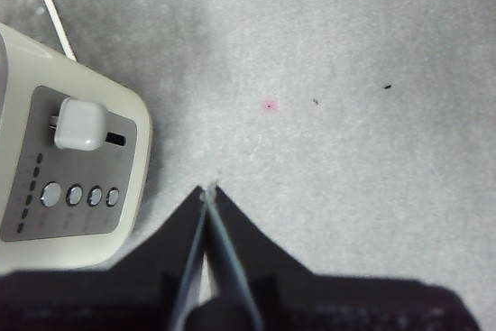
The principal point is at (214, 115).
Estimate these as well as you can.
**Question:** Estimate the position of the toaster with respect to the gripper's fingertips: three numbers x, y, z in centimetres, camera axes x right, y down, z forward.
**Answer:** (-9.7, -1.0, 8.8)

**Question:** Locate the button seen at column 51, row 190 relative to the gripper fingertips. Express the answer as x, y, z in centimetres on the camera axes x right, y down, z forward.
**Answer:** (-9.3, 1.8, 10.1)

